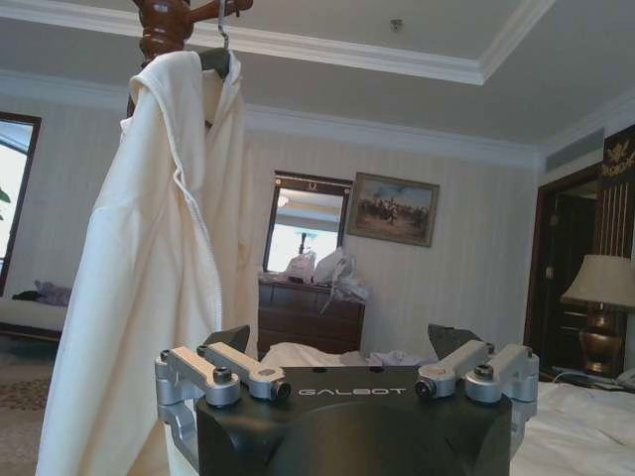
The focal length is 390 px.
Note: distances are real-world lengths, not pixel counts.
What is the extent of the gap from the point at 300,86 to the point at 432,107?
113.4 centimetres

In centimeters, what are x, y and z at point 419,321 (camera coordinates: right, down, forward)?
(93.0, 73.1, 364.7)

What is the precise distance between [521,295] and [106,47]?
164.47 inches

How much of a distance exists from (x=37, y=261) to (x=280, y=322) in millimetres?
2480

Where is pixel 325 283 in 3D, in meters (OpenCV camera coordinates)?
(0.053, 0.330, 3.264)

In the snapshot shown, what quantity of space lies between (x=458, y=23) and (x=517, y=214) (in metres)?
2.017

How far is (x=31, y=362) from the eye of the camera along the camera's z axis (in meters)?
2.965

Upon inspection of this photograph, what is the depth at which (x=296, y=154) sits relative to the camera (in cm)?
380.2

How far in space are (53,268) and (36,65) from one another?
1880 mm

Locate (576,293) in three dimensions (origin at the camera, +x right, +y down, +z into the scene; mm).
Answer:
(1591, 306, 2398)

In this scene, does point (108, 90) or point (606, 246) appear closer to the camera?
point (606, 246)

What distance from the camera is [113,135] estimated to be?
3803mm

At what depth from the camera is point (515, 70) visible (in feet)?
8.652

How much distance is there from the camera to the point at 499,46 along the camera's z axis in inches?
99.30

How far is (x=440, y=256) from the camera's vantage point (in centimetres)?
371.6

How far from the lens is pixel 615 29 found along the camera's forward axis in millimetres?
2137

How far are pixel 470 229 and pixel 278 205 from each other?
1.856m

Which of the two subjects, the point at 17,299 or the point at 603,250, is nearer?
the point at 603,250

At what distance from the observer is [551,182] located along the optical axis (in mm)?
3539

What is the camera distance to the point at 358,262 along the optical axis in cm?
370.3

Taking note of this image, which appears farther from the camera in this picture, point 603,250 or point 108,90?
point 108,90
